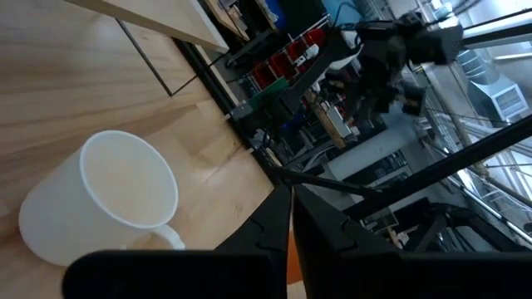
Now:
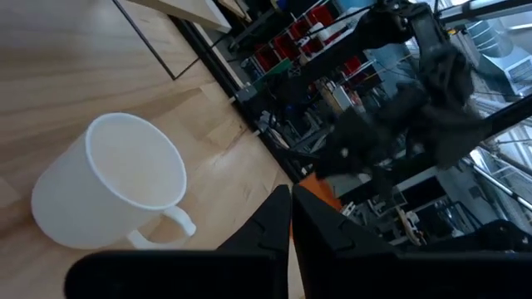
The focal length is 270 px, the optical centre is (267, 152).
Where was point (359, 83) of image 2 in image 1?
[353, 104]
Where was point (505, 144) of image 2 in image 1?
[494, 169]
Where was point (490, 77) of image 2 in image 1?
[478, 103]
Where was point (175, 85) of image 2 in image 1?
[172, 102]
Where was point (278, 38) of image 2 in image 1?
[275, 57]
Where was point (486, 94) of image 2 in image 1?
[475, 119]
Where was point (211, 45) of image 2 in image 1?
[209, 63]
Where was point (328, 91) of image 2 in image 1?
[322, 111]
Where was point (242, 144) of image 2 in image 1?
[235, 162]
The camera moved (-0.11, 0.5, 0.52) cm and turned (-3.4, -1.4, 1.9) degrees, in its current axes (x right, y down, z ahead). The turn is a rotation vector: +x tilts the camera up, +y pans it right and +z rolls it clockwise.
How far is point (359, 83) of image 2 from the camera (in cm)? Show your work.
Match in image 1: (353, 104)
Lens distortion: small
Without the rotation = (353, 104) rotated by (3.4, 1.4, -1.9) degrees = (360, 84)
Parallax in x = 360 - 359 = 1 px, too small to triangulate
Depth ~ 368.0 cm
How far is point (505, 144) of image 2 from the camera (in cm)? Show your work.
Match in image 1: (494, 169)
Lens distortion: small
Without the rotation = (494, 169) rotated by (3.4, 1.4, -1.9) degrees = (505, 145)
Parallax in y = 145 - 144 = 1 px, too small to triangulate
Depth ~ 362.6 cm
